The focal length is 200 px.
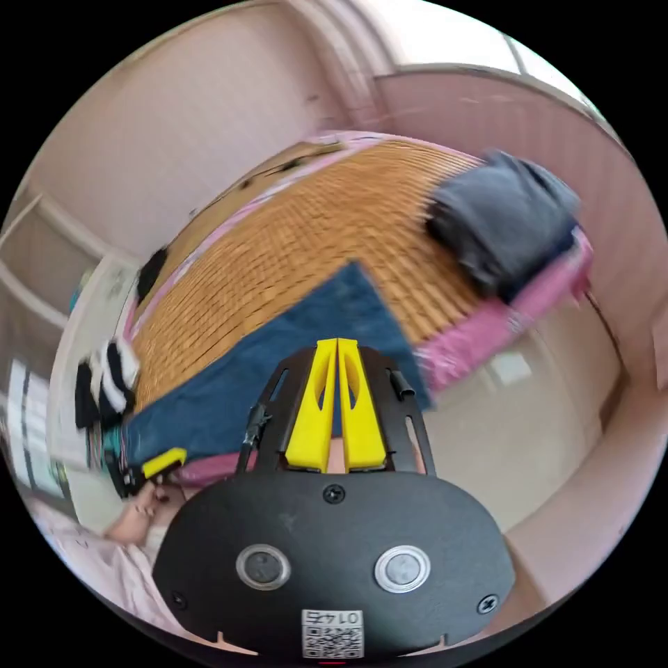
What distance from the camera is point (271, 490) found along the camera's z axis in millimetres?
43

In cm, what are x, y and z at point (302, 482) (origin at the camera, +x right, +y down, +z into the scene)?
(-0.8, 4.0, 4.5)

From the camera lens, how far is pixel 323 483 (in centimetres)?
4.5

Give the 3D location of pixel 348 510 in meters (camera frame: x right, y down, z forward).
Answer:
(0.004, 0.044, 0.039)

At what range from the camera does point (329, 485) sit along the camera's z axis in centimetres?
4.5

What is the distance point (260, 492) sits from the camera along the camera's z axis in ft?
0.139

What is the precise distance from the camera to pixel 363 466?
5.7cm

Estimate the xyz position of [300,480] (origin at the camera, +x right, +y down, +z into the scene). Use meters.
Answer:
(-0.009, 0.039, 0.046)

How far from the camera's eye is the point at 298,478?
0.153 feet

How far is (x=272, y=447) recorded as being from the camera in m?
0.061

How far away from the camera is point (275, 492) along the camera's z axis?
43mm

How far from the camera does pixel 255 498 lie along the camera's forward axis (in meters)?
0.041
